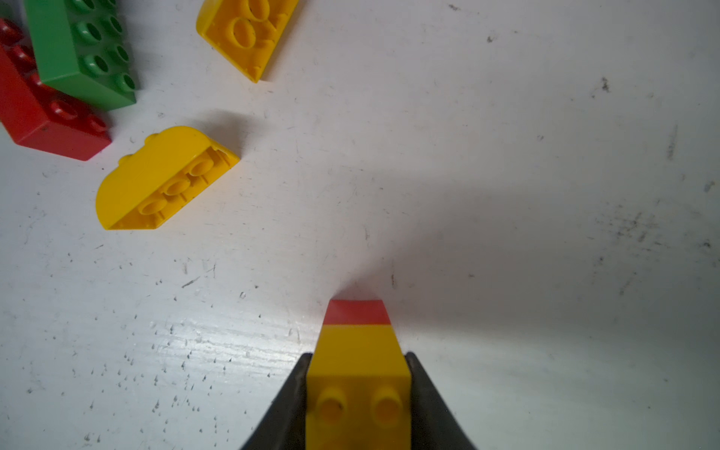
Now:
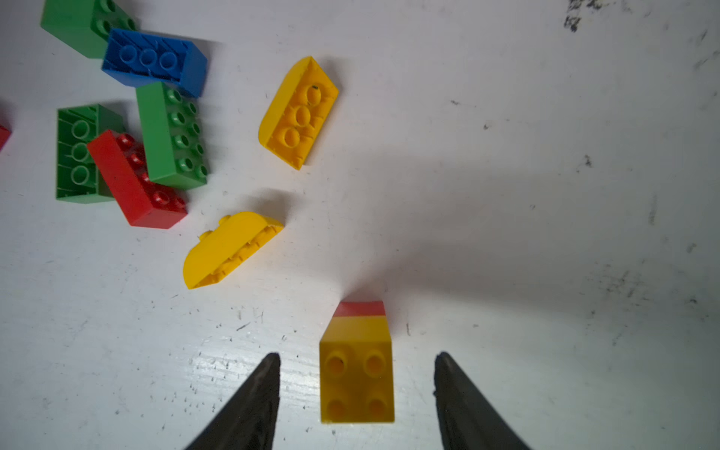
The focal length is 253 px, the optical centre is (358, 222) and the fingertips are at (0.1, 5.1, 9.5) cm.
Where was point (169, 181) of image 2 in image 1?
[75, 88]
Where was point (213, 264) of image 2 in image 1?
[137, 198]
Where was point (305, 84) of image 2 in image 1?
out of view
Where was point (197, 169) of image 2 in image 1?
[117, 77]
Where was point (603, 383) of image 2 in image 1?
[606, 336]
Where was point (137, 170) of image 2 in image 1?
[25, 71]
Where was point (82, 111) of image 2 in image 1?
out of view
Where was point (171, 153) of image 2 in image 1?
[71, 46]
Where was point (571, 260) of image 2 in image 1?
[581, 200]
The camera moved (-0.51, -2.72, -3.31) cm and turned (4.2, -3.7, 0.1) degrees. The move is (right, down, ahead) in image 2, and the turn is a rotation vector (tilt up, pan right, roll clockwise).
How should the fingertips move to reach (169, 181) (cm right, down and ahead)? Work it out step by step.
Match in image 1: (75, 88)
Lens distortion: small
With the camera's turn undone = (75, 88) rotated by (-4.2, 3.7, -0.1) degrees = (118, 119)
Shift in y = 119 − 181 = -62 px
Pixels from centre = 119 − 222 = -103 px
Depth = (focal length × move down − pixels from centre × move ahead) / shift = (253 × (-2.72) − (-103) × (-3.31)) / (-62) = (-688.16 − 340.93) / (-62) = -1029.09 / (-62) = 16.6 cm
Right of the camera ≈ -12.4 cm
Down from the camera ≈ -2.5 cm
From the fingertips = (right, down, depth) − fingertips = (-12.4, -2.5, 16.6) − (0.1, 5.1, 9.5) = (-12.5, -7.6, 7.1) cm
If I closed now, would that point be between the fingertips? no
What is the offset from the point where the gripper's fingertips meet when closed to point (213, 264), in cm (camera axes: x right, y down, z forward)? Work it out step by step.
Match in image 1: (137, 198)
Lens distortion: small
With the camera's turn undone = (137, 198) rotated by (-4.2, 3.7, -0.1) degrees = (165, 218)
Shift in x = 165 − 213 = -48 px
Pixels from centre = 165 − 358 = -193 px
Depth = (focal length × move right − pixels from centre × move ahead) / shift = (253 × (-0.51) − (-193) × (-3.31)) / (-48) = (-129.03 − 638.83) / (-48) = -767.86 / (-48) = 16.0 cm
Right of the camera ≈ -9.2 cm
Down from the camera ≈ 2.5 cm
From the fingertips = (right, down, depth) − fingertips = (-9.2, 2.5, 16.0) − (0.1, 5.1, 9.5) = (-9.3, -2.6, 6.5) cm
If I closed now, would that point be between the fingertips? no
